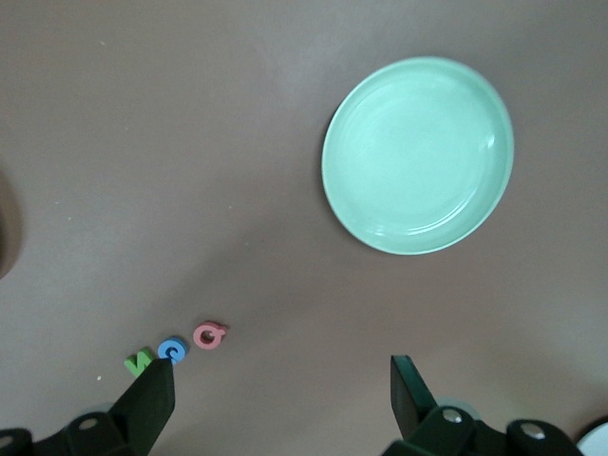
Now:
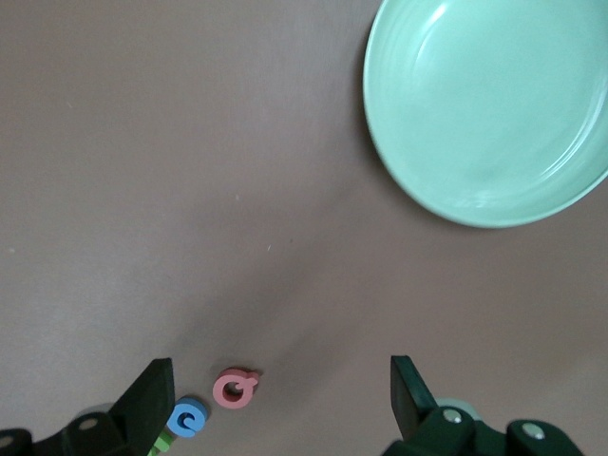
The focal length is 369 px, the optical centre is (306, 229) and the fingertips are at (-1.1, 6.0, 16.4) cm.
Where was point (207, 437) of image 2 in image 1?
[185, 365]
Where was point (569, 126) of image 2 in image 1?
[455, 197]
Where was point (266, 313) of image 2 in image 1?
[237, 287]
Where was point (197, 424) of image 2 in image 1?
[179, 355]
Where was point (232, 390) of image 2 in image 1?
[207, 336]
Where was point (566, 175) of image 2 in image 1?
[450, 226]
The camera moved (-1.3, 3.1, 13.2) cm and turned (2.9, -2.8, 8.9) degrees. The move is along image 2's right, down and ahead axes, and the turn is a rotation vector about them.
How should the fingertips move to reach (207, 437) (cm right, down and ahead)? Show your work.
Match in image 1: (185, 365)
Lens distortion: small
Without the rotation = (185, 365) rotated by (-2.9, 2.8, -8.9) degrees = (226, 401)
Disparity in y = 401 - 437 = -36 px
Pixels from centre = 401 - 229 = 172 px
Depth = (focal length * move down - pixels from centre * move ahead) / disparity = (369 * 3.1 - 172 * 13.2) / (-36) = (1143.9 - 2270.4) / (-36) = -1126.5 / (-36) = 31.3 cm
Right of the camera ~ -8.5 cm
Down from the camera ~ 17.8 cm
From the fingertips = (right, down, depth) - fingertips = (-8.5, 17.8, 31.3) - (-1.1, 6.0, 16.4) = (-7.4, 11.8, 14.9) cm
Between the fingers? no
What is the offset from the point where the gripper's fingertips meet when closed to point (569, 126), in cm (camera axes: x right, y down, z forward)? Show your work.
Match in image 1: (455, 197)
Lens distortion: small
Without the rotation = (455, 197) rotated by (-2.9, 2.8, -8.9) degrees = (470, 191)
Disparity in x = 470 - 569 = -99 px
Pixels from centre = 470 - 306 = 164 px
Depth = (focal length * move right - pixels from centre * move ahead) / disparity = (369 * (-1.3) - 164 * 13.2) / (-99) = (-479.7 - 2164.8) / (-99) = -2644.5 / (-99) = 26.7 cm
Right of the camera ~ 19.3 cm
Down from the camera ~ -7.5 cm
From the fingertips = (right, down, depth) - fingertips = (19.3, -7.5, 26.7) - (-1.1, 6.0, 16.4) = (20.4, -13.5, 10.3) cm
Between the fingers? no
